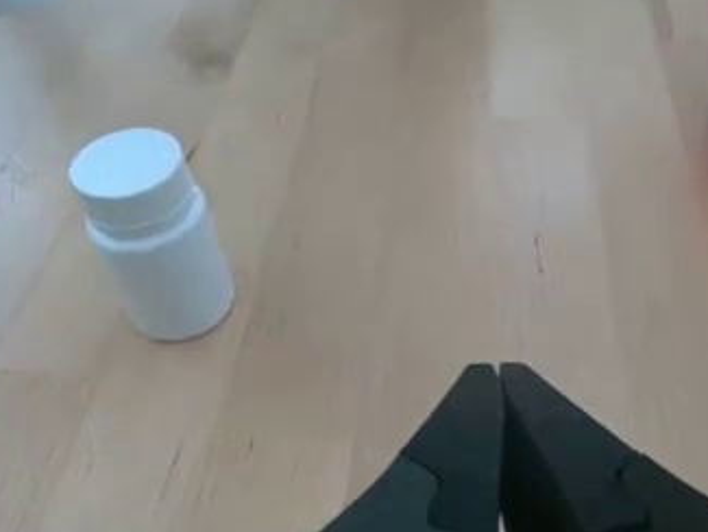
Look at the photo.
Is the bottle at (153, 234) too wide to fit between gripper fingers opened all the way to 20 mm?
Yes
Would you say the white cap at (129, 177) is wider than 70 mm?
No
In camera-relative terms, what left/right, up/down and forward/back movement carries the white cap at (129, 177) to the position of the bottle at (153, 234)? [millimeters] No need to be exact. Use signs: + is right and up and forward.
[+5, -17, +8]
